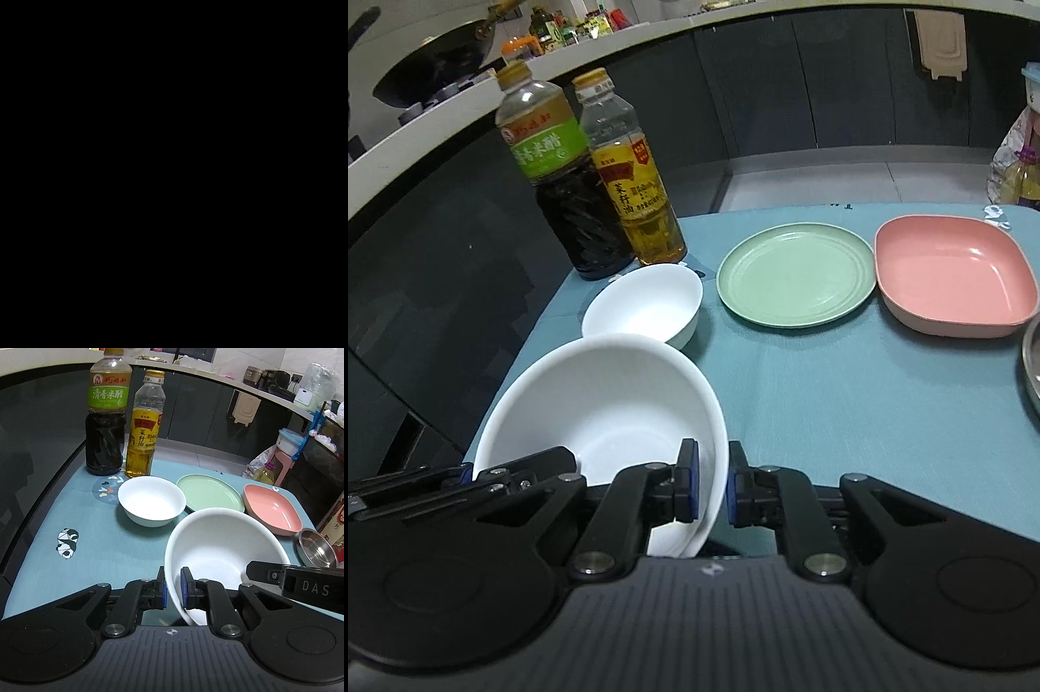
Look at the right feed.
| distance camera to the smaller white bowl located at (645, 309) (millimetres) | 349 |
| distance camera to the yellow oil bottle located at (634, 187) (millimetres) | 345 |
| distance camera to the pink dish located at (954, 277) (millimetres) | 283 |
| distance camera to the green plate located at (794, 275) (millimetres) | 343 |
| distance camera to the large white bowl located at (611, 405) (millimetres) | 170 |
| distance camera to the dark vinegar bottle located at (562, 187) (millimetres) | 361 |
